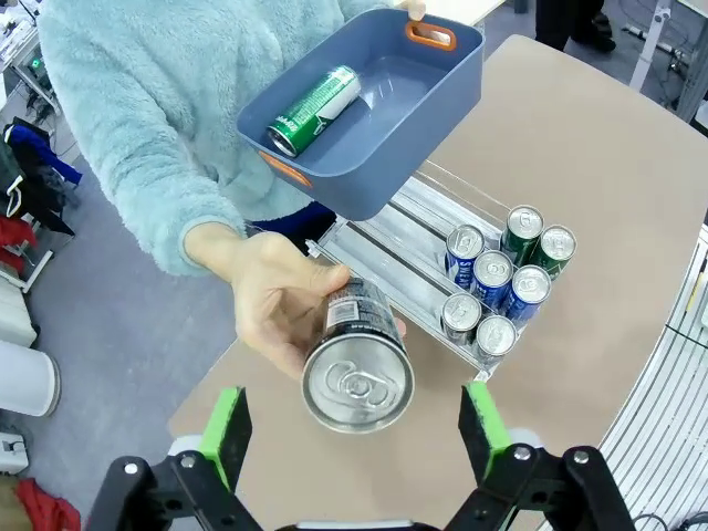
Which is farther out, point (665,298) or point (105,343)? -> Point (105,343).
How far from the camera would you say point (659,431) is? -> 57.5 centimeters.
Do you think point (509,42) or point (437,258) is closer to the camera? -> Point (437,258).
What's the depth to point (322,445)? -> 59.6 centimeters.
Estimate the camera's range to point (540,345). -> 57.7 centimeters.
Now find how far point (659,431) is from point (509,42). -> 93.1 centimeters.
